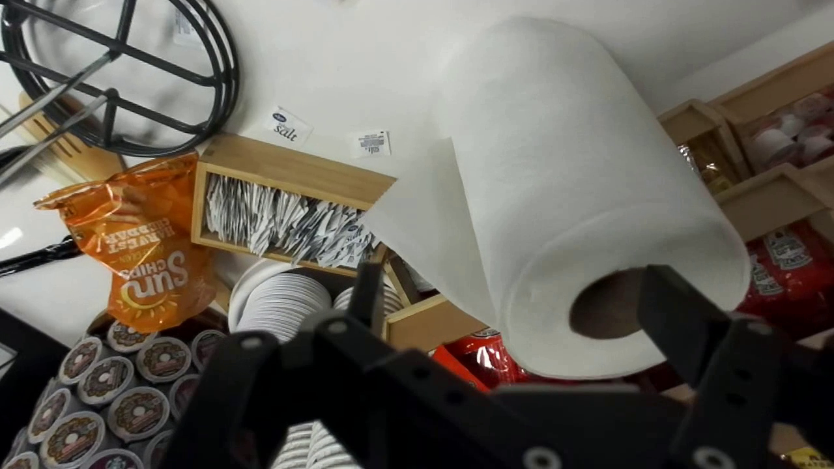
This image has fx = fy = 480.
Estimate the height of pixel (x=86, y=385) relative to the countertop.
It's 0.120 m up.
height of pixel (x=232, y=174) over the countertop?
It's 0.058 m up.
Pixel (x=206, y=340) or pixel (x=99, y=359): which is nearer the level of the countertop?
Pixel (x=206, y=340) is lower.
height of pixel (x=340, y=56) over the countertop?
It's 0.000 m up.
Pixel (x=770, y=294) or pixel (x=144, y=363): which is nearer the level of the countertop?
Pixel (x=144, y=363) is lower.
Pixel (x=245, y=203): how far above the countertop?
Its height is 0.061 m.
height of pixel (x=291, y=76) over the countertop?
It's 0.000 m up.
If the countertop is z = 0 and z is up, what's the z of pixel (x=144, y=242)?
It's 0.067 m up.
